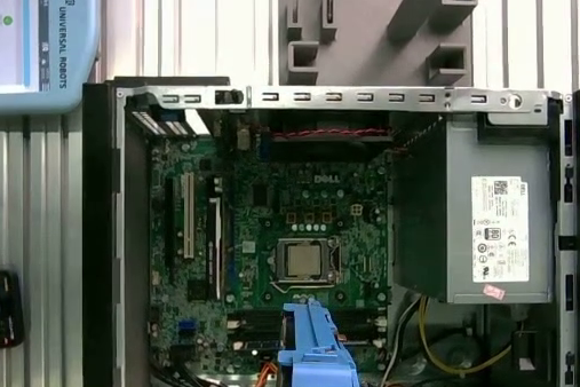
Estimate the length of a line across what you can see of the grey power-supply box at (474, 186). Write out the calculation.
True size ~ 13.7 cm
Endpoints: (474, 116), (474, 302)
Size in the image = 302 - 116 = 186 px
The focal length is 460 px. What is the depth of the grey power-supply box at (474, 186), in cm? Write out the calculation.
Depth = focal length * true size / size in the image = 460 * 13.7 / 186 = 33.9 cm
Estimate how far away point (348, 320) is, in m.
0.464
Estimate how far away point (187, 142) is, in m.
0.464
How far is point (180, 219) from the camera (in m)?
0.458
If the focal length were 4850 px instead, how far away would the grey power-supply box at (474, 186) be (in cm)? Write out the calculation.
Depth = focal length * true size / size in the image = 4850 * 13.7 / 186 = 357.2 cm
